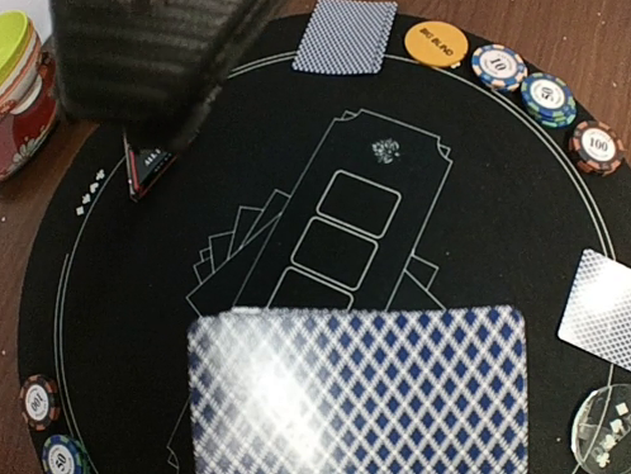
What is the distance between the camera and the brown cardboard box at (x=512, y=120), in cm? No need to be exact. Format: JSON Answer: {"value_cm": null}
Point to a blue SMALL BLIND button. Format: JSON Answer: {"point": null}
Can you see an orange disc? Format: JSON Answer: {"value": true}
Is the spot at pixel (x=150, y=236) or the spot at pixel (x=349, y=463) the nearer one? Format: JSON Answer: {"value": "spot at pixel (x=349, y=463)"}
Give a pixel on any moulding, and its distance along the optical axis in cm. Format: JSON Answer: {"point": null, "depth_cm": null}
